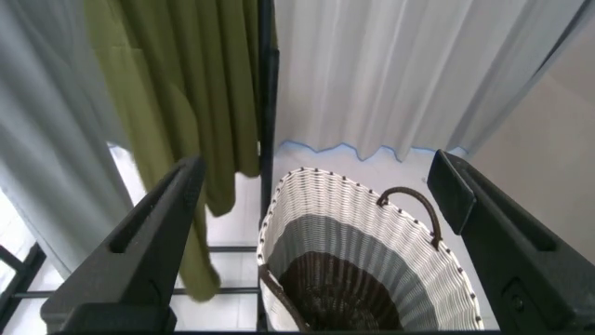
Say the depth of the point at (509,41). About 3.6 ft.
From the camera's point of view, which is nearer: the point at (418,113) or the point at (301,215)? The point at (301,215) is nearer.
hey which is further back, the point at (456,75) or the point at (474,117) That's the point at (474,117).
